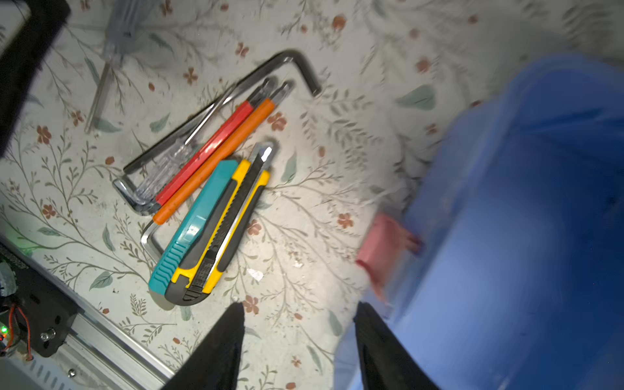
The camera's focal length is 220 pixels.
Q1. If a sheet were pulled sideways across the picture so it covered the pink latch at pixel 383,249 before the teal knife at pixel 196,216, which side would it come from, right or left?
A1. right

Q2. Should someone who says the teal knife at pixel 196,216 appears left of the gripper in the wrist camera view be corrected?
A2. no

